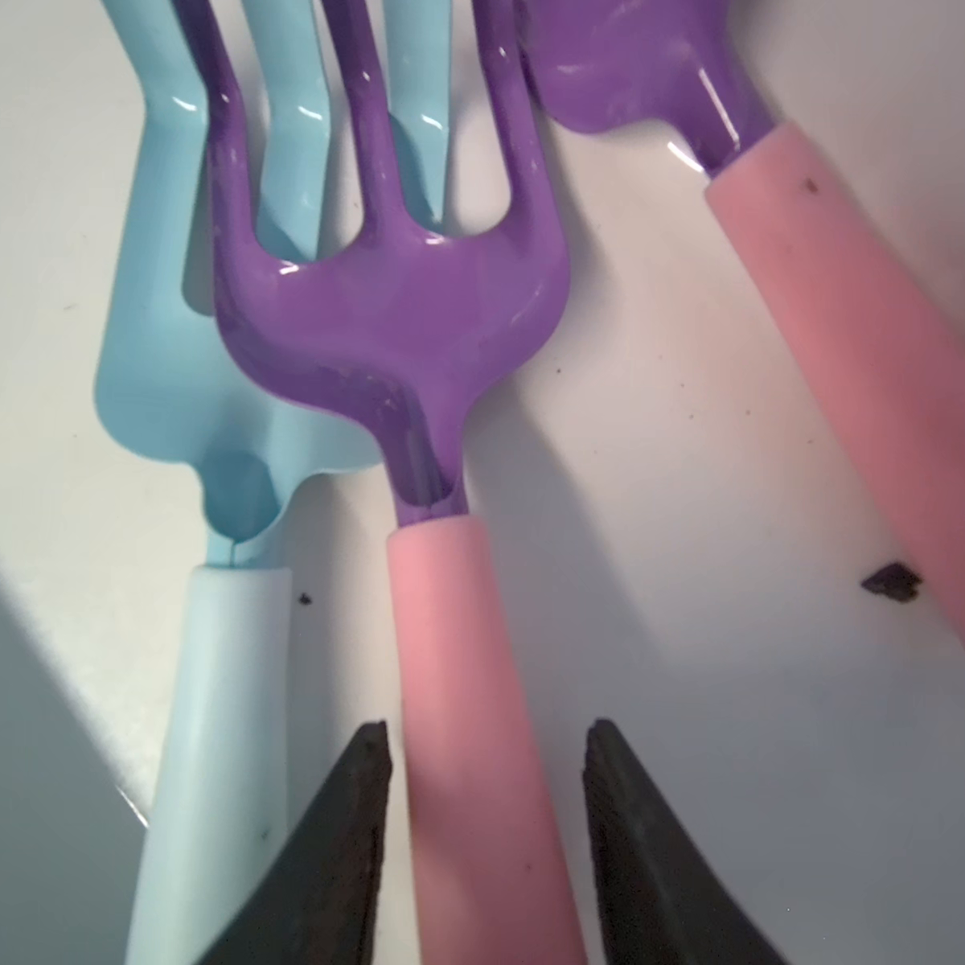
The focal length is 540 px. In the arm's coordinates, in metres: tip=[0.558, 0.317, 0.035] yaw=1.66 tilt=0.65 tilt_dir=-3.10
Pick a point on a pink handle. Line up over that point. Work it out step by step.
Pink handle: pixel (488, 862)
Going straight down, the gripper lands at: (474, 775)
Offset right in the picture ≈ 0.002 m
Offset up in the picture ≈ -0.005 m
Picture right, in the arm's axes = (cos(yaw), sin(yaw)) = (cos(1.66), sin(1.66)) = (-0.089, 0.996)
Picture up, in the arm's axes = (-sin(yaw), cos(yaw)) = (-0.996, -0.089)
Move = offset right * picture right + offset up * picture up = 0.002 * (-0.089, 0.996) + (-0.005) * (-0.996, -0.089) = (0.005, 0.002) m
Goal = tip + move = (0.558, 0.317) + (0.005, 0.002) = (0.563, 0.319) m
Length of the move = sqrt(0.005^2 + 0.002^2) = 0.005 m
Lined up before moving (within 0.02 m)? 0.005 < 0.02, so yes
